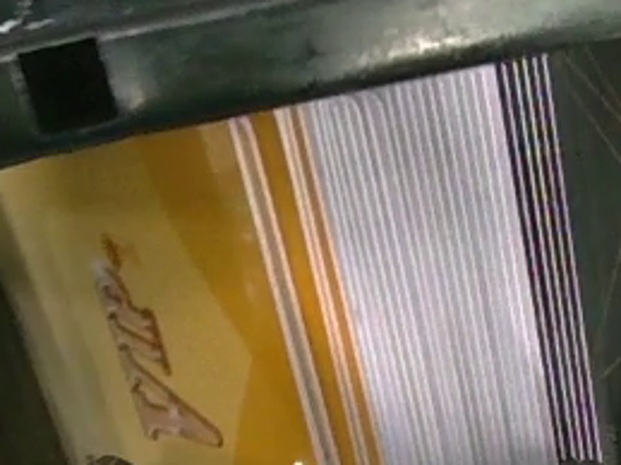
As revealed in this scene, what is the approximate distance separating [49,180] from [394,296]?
5.0 cm

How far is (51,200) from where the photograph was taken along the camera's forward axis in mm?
148

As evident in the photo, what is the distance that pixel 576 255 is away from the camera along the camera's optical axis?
5.39 inches

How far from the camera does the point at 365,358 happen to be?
14.0 centimetres

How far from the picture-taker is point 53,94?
0.296 feet

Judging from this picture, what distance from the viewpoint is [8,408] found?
0.493ft

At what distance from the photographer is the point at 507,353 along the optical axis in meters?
0.141

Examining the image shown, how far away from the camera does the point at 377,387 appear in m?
0.141

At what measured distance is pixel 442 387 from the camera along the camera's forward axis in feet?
0.464

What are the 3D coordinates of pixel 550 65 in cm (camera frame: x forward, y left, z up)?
(13.0, -3.0, 2.0)

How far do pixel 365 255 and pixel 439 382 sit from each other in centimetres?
2.1

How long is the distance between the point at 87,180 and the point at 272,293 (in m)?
0.029

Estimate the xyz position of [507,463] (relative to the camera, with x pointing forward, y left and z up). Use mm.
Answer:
(146, -28, -33)

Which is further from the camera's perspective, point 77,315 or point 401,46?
point 77,315

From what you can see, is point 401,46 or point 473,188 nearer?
point 401,46

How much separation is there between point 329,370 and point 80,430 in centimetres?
4.7

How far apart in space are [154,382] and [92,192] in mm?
29

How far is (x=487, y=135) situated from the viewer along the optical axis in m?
0.133

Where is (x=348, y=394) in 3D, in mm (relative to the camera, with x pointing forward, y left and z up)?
(141, -5, -22)
